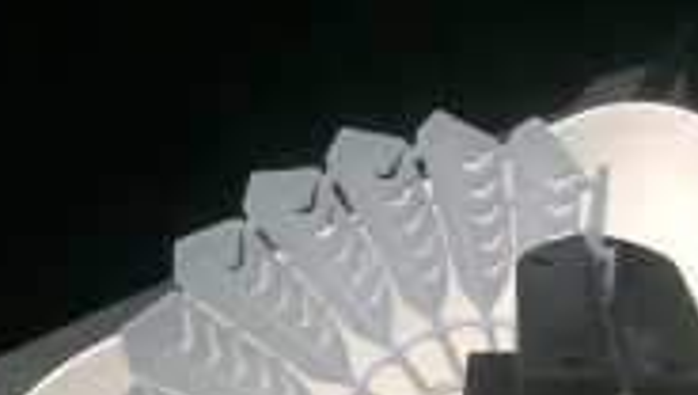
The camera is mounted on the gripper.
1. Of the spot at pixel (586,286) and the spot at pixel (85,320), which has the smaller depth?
the spot at pixel (586,286)
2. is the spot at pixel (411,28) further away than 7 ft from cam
no
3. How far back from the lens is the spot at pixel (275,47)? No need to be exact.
about 4 ft
